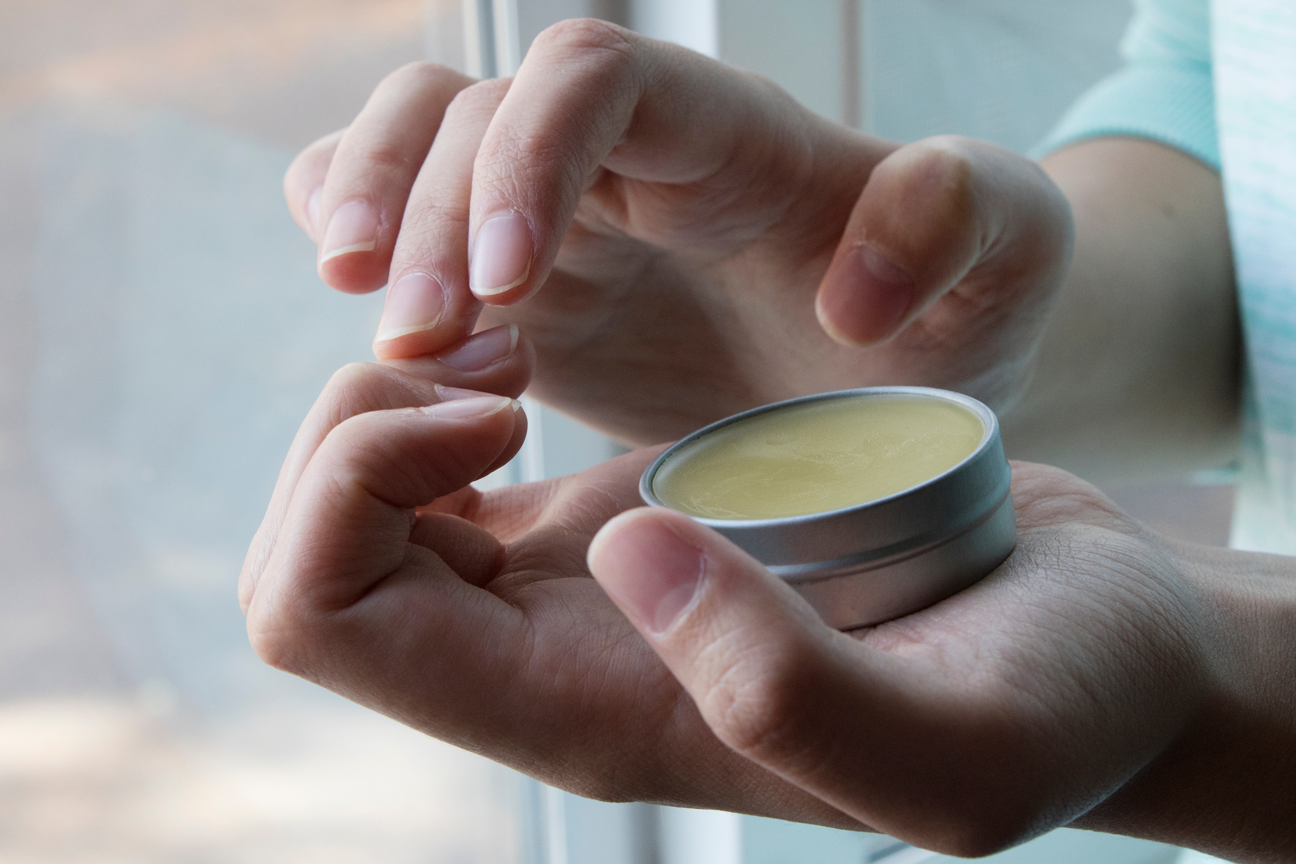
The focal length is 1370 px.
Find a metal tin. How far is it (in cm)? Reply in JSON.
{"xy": [883, 530], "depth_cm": 22.7}
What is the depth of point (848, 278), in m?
0.31
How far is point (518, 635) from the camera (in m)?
0.23
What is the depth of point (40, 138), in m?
0.33
